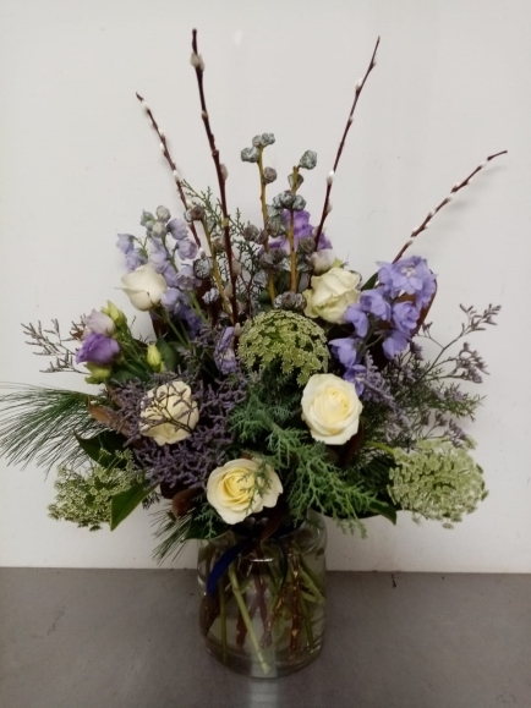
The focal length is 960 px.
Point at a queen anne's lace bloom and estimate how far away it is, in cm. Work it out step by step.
Pixel: (437, 482)
Edge pixels: (390, 470), (486, 494)
Span in pixels = sqrt((486 - 390)^2 + (494 - 470)^2) = 99 px
Actual span ≈ 10.4 cm
Distance = focal length * actual span / span in pixels = 960 * 10.4 / 99 = 100.8 cm
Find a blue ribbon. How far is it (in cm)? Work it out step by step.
Pixel: (239, 550)
Edge pixels: (208, 576), (289, 532)
Span in pixels = sqrt((289 - 208)^2 + (576 - 532)^2) = 92 px
Actual span ≈ 11.0 cm
Distance = focal length * actual span / span in pixels = 960 * 11.0 / 92 = 114.8 cm
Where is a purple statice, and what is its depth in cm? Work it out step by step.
Pixel: (202, 437)
Edge pixels: (132, 451), (245, 395)
Span in pixels = sqrt((245 - 132)^2 + (451 - 395)^2) = 126 px
Actual span ≈ 13.8 cm
Distance = focal length * actual span / span in pixels = 960 * 13.8 / 126 = 105.1 cm
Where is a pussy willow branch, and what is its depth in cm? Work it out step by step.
Pixel: (219, 171)
Edge pixels: (195, 29), (236, 320)
Span in pixels = sqrt((236 - 195)^2 + (320 - 29)^2) = 294 px
Actual span ≈ 30.0 cm
Distance = focal length * actual span / span in pixels = 960 * 30.0 / 294 = 98.0 cm
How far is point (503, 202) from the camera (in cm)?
129.2
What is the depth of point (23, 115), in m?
1.283
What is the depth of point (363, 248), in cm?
130.3
